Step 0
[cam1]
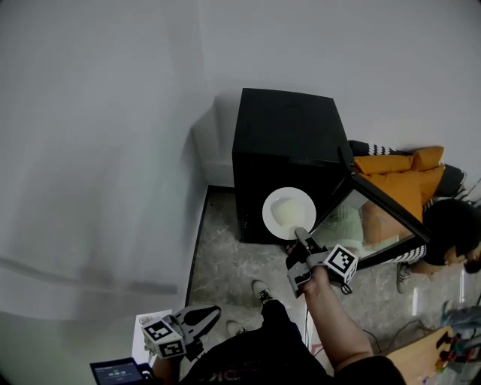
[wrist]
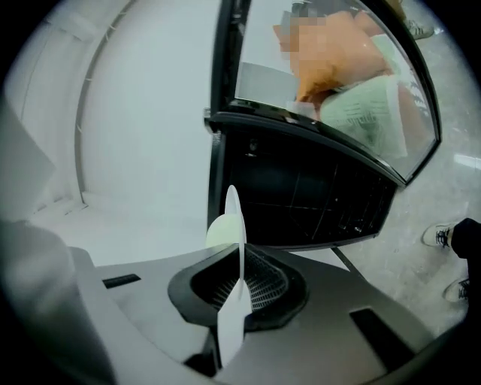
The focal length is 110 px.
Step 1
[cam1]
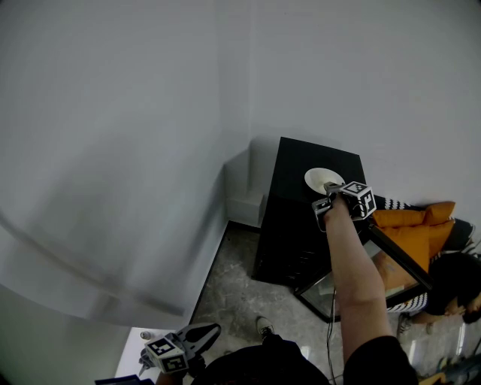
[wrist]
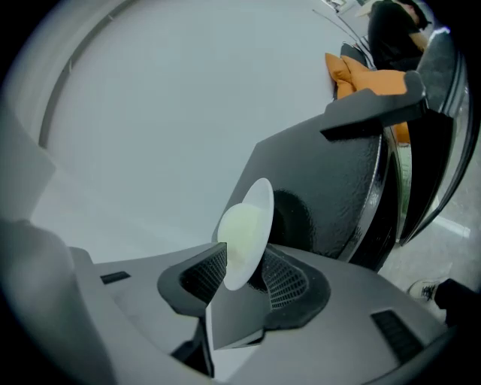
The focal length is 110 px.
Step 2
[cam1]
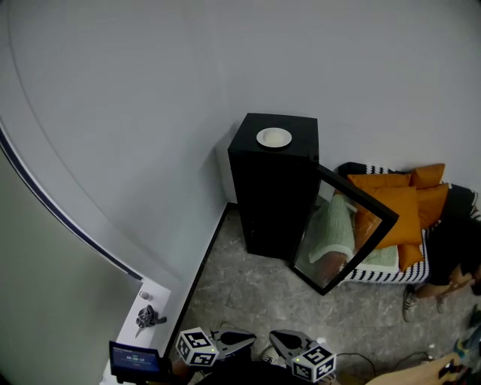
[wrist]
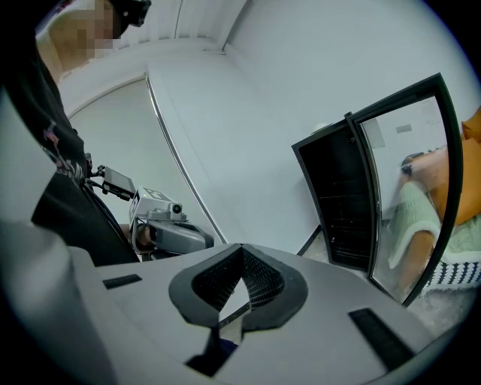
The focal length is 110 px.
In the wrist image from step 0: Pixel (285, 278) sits 0.06 m from the camera.
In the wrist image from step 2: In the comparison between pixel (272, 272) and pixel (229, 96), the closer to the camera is pixel (272, 272).
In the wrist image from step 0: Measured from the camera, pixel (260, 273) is 0.08 m away.
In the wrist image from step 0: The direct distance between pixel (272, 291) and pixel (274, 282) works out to 0.01 m.
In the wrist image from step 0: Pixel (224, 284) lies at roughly 0.08 m from the camera.
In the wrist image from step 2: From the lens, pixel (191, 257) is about 0.08 m away.
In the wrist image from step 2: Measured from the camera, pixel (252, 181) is 0.83 m away.
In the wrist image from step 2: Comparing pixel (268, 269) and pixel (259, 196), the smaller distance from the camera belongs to pixel (268, 269).
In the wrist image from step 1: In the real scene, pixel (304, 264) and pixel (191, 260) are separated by 0.08 m, point to point.
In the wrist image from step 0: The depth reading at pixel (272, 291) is 0.07 m.
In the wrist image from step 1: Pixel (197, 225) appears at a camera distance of 0.46 m.
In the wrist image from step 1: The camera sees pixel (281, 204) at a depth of 0.14 m.
